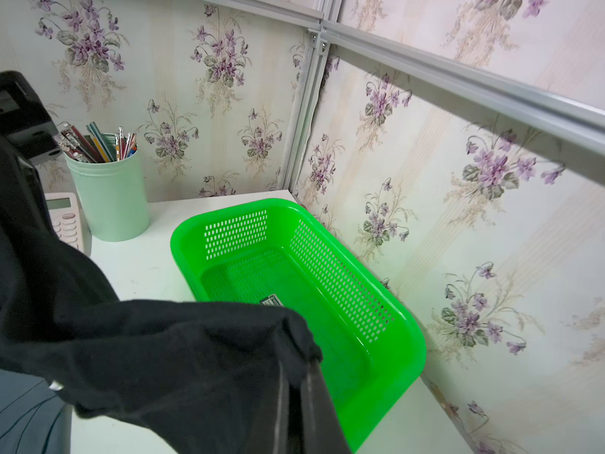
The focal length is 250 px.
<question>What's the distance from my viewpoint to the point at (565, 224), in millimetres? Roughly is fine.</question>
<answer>308 mm</answer>
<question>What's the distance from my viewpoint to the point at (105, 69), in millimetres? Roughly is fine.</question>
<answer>445 mm</answer>
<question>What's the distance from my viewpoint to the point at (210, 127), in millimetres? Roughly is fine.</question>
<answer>588 mm</answer>
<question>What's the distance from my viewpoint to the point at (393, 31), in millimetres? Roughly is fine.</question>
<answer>453 mm</answer>
